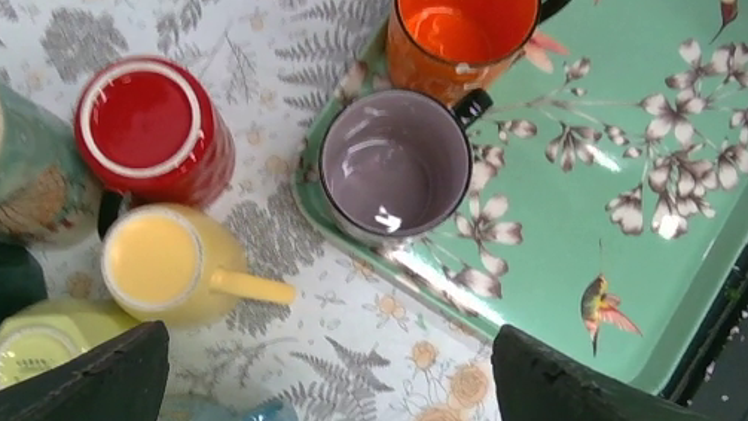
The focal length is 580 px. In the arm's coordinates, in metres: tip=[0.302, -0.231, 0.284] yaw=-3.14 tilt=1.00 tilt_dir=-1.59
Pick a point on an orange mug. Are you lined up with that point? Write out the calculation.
Orange mug: at (472, 0)
Spot straight below the gripper: (317, 339)
Gap right in the picture ≈ 0.103 m
Gap up in the picture ≈ 0.233 m
Picture right, in the arm's axes = (cos(yaw), sin(yaw)) = (cos(-3.14), sin(-3.14)) = (-1.000, -0.002)
Picture up, in the arm's axes = (-sin(yaw), cos(yaw)) = (0.002, -1.000)
Move = gap right · picture right + gap up · picture up = 0.103 · (-1.000, -0.002) + 0.233 · (0.002, -1.000) = (-0.103, -0.233) m
Target = tip + move = (0.302, -0.231) + (-0.103, -0.233) = (0.199, -0.464) m
Distance to move = √((-0.103)² + (-0.233)²) = 0.255 m
Lined up (within 0.02 m)? 0.255 ≥ 0.02, so no
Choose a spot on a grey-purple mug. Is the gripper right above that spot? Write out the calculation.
Grey-purple mug: at (396, 161)
Spot straight below the gripper: (317, 339)
Gap right in the picture ≈ 0.055 m
Gap up in the picture ≈ 0.127 m
Picture right, in the arm's axes = (cos(yaw), sin(yaw)) = (cos(-3.14), sin(-3.14)) = (-1.000, -0.002)
Picture up, in the arm's axes = (-sin(yaw), cos(yaw)) = (0.002, -1.000)
Move = gap right · picture right + gap up · picture up = 0.055 · (-1.000, -0.002) + 0.127 · (0.002, -1.000) = (-0.055, -0.127) m
Target = tip + move = (0.302, -0.231) + (-0.055, -0.127) = (0.247, -0.358) m
Distance to move = √((-0.055)² + (-0.127)²) = 0.138 m
Lined up (within 0.02 m)? 0.138 ≥ 0.02, so no
